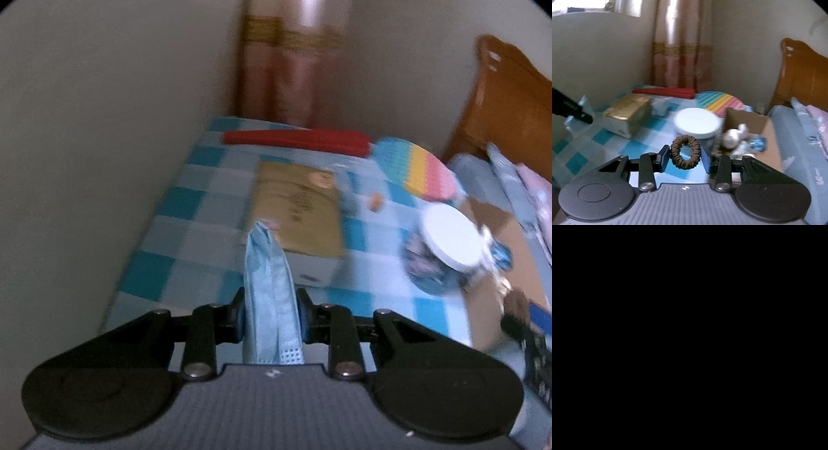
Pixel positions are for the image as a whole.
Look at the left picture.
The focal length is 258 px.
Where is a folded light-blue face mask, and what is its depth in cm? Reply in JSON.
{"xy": [267, 298], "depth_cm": 12.6}
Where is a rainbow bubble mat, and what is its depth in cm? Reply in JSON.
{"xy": [414, 170], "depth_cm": 44.8}
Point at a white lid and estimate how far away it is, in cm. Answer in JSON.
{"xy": [452, 239], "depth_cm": 24.6}
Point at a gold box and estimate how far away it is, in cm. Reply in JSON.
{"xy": [300, 208], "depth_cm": 25.6}
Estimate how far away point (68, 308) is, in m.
0.158
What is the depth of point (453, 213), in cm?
27.5
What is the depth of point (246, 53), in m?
0.502
